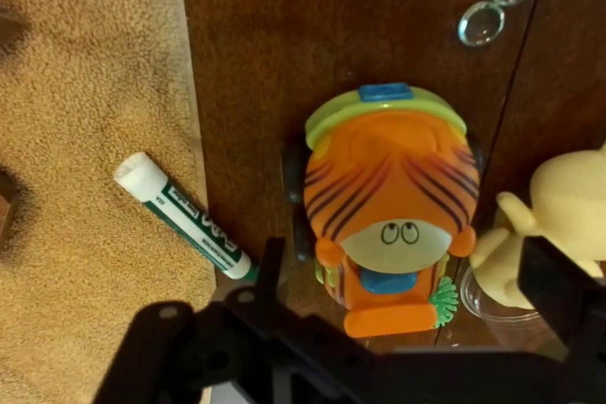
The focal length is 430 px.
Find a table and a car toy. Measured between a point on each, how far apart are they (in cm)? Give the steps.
Table: pixel (251, 66), depth ≈ 18.9 cm
Car toy: pixel (390, 185), depth ≈ 17.0 cm
Offset across the image ≈ 7.8 cm
Depth offset = 18.9 - 17.0 = 1.9 cm
Straight-line distance = √(offset across the image² + depth offset²) = √(7.8² + 1.9²) = 8.0 cm
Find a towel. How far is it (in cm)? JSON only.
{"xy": [90, 108], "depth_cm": 19.6}
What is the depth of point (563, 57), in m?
0.20
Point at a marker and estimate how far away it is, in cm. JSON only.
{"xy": [185, 214], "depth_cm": 22.2}
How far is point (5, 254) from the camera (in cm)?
24.7
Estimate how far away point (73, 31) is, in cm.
17.5
